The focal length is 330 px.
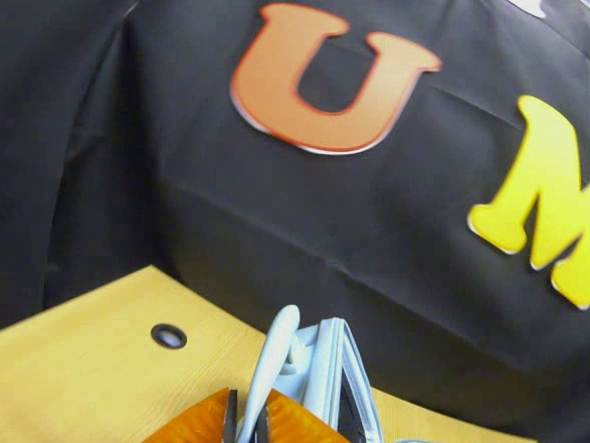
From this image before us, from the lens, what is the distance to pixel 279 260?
18.58 inches

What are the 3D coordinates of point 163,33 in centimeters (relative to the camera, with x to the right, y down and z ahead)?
(-20.7, -37.5, 42.4)

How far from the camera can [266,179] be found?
1.523ft

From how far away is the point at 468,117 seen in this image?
40.3cm

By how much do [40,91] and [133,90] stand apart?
0.547ft

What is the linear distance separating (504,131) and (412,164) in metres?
0.169

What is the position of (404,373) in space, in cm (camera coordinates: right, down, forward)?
(19.0, 27.5, 45.1)

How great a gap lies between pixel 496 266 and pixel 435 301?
0.113 meters

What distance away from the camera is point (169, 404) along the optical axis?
261 millimetres

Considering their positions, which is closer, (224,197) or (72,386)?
(72,386)

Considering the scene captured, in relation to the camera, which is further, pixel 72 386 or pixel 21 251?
pixel 21 251

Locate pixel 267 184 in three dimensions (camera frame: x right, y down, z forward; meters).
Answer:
(-0.039, -0.062, 0.465)

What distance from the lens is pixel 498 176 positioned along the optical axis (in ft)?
1.307

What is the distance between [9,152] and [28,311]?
376 mm

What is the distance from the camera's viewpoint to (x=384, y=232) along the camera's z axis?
44.2cm

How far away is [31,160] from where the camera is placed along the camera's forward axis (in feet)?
1.301

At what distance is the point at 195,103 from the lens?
1.513 feet

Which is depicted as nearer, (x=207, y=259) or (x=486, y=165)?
(x=486, y=165)

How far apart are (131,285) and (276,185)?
28.3 centimetres

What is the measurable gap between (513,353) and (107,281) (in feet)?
2.531

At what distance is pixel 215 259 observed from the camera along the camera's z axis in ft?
1.616
